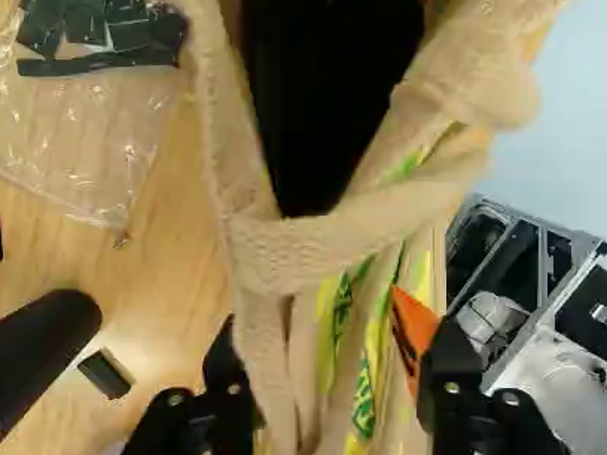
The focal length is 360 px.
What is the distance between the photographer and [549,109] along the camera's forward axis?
99.9 centimetres

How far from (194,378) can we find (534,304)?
2.191ft

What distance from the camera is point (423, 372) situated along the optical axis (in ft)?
0.422

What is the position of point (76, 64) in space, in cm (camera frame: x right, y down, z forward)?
(-21.1, -15.2, 36.1)

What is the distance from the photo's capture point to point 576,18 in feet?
3.070

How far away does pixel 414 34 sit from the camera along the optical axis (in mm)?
307

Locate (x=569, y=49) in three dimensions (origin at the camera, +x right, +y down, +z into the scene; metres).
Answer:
(0.753, -0.507, 0.957)

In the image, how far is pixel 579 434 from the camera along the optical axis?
0.514 meters

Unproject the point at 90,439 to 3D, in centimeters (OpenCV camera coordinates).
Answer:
(-26.9, 26.9, 46.6)

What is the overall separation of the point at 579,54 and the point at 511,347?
2.924 ft

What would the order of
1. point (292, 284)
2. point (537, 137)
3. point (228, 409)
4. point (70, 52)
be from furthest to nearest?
point (537, 137), point (70, 52), point (228, 409), point (292, 284)

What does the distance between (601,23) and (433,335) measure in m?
1.282

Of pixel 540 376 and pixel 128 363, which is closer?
pixel 128 363

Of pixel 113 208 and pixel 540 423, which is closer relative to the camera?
pixel 540 423

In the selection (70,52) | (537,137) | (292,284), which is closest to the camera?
(292,284)

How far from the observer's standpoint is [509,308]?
0.709 meters

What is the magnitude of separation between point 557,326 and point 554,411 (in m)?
0.157

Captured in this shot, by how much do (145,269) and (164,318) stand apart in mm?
62

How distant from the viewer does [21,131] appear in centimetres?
38.0

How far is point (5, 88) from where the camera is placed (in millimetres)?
372

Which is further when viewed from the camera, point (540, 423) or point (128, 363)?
point (128, 363)

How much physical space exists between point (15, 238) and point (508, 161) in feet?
3.752

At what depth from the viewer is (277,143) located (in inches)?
13.02
